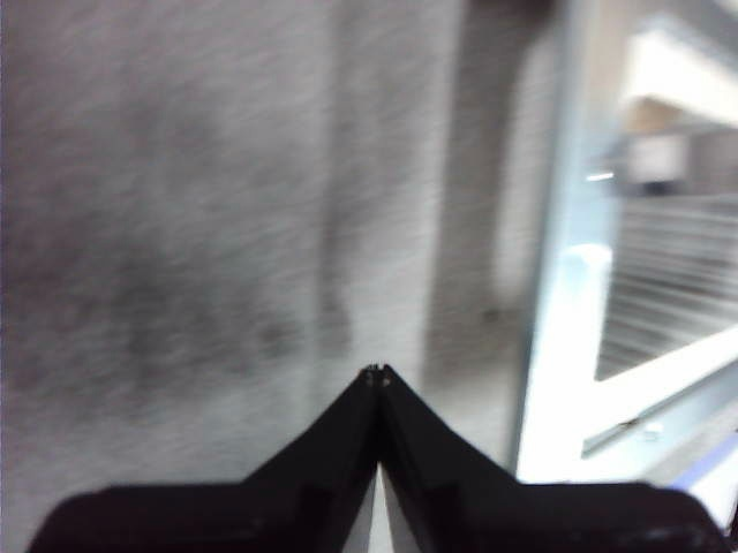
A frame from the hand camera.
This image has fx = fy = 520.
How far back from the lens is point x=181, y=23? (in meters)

0.111m.

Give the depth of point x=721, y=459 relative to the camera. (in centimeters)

The camera is 47.7cm from point x=721, y=459.

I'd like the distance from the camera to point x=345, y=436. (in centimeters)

Approximately 9.3cm.

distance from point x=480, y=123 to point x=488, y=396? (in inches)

Around 4.1in.

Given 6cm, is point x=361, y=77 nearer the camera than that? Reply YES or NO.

NO

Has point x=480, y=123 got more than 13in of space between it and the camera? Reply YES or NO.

NO

